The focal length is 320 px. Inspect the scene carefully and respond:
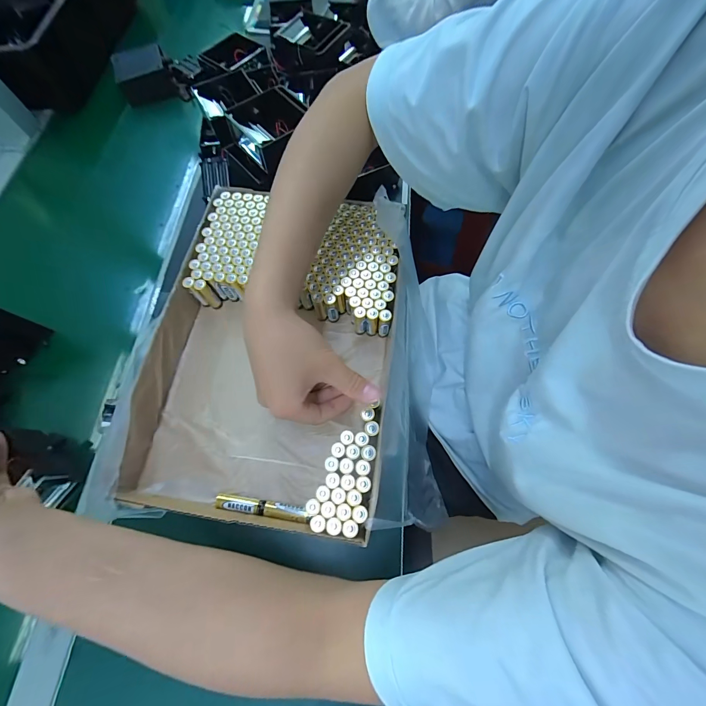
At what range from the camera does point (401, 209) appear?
0.399 m

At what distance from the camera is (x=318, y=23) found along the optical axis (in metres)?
0.520

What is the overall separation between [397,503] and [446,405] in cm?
16.2

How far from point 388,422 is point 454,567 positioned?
145 mm

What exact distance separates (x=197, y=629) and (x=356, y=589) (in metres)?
0.118

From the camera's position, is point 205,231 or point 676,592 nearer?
point 676,592

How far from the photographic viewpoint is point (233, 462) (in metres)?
0.344

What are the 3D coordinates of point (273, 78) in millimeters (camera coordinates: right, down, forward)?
(-132, -456, 534)

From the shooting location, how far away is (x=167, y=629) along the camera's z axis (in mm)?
216

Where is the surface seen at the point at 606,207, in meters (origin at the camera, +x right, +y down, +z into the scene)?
(0.159, -0.091, 0.201)

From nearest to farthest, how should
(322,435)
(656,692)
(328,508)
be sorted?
(656,692) → (328,508) → (322,435)

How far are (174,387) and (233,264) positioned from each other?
0.527 ft

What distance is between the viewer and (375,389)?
0.963 feet

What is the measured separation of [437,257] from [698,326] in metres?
1.035

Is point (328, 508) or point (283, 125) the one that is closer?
point (328, 508)

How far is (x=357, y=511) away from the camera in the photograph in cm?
28.3

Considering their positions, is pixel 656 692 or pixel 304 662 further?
pixel 304 662

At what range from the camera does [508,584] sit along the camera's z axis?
195mm

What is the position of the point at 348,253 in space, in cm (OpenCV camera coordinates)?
(-0.6, -11.9, 38.3)

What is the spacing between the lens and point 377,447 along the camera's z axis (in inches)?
11.88

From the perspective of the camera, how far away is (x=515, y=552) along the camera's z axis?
22.7 centimetres

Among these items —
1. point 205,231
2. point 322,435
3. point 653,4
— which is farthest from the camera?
point 205,231

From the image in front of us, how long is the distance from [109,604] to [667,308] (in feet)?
1.268
